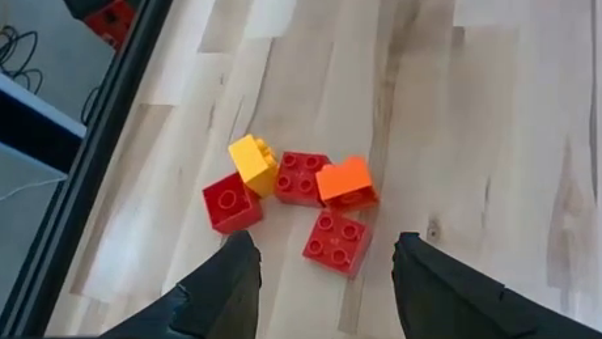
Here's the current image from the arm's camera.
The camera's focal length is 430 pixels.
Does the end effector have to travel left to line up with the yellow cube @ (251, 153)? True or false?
true
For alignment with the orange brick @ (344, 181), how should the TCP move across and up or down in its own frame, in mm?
right: 23 and down: 35
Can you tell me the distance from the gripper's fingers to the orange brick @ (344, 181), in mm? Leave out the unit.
150
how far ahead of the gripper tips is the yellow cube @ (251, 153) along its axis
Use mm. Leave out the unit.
179
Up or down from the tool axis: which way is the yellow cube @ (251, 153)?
down
